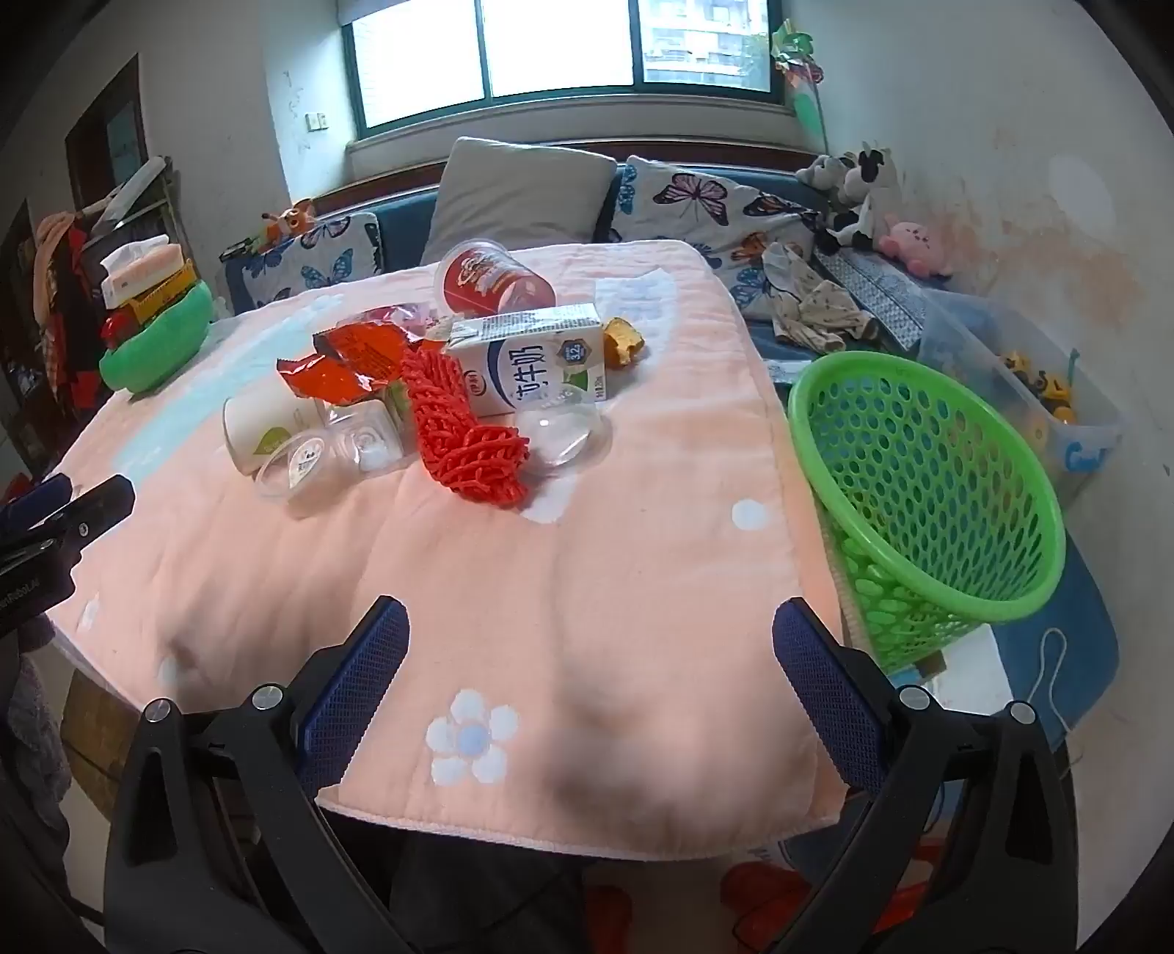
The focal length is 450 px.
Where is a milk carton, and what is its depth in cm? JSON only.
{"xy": [511, 359], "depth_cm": 29.9}
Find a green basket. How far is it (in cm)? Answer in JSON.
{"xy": [947, 528], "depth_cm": 36.0}
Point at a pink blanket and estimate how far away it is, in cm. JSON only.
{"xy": [588, 690], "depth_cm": 18.2}
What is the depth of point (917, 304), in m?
0.77
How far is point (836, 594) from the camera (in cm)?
20.0
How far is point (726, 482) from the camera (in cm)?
26.4
